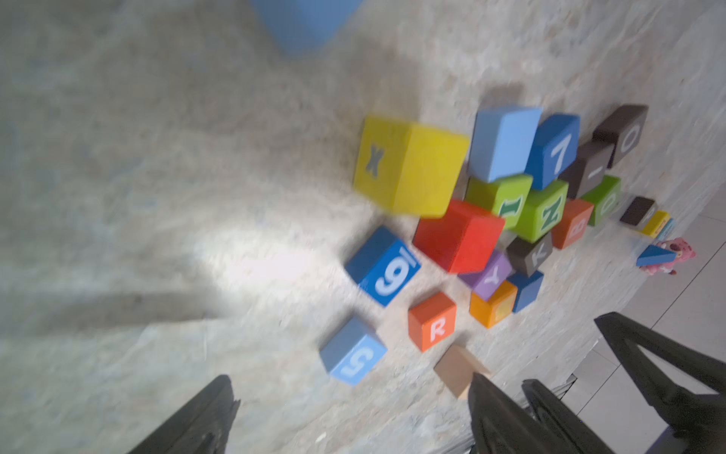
Find the depth of the spot at pixel [435, 202]. In centimetres, please. Just the number.
9.7
Is it the case that the spot at pixel [306, 115] is closer to the camera than the spot at pixel [584, 27]? (Y/N)
Y
Which is nearer to the camera, would you say: the spot at pixel [149, 340] or the spot at pixel [631, 69]?
spot at pixel [149, 340]
Distance of the spot at pixel [425, 44] from the lens? In centimetres, please. Just the number.
9.8
how about the spot at pixel [563, 115], is it farther than 8 centimeters from the camera
(Y/N)
Y
What's the as-the-crow-flies distance from the spot at pixel [584, 27] to the spot at pixel [435, 202]? In centimetres, please. Just the number.
13.2
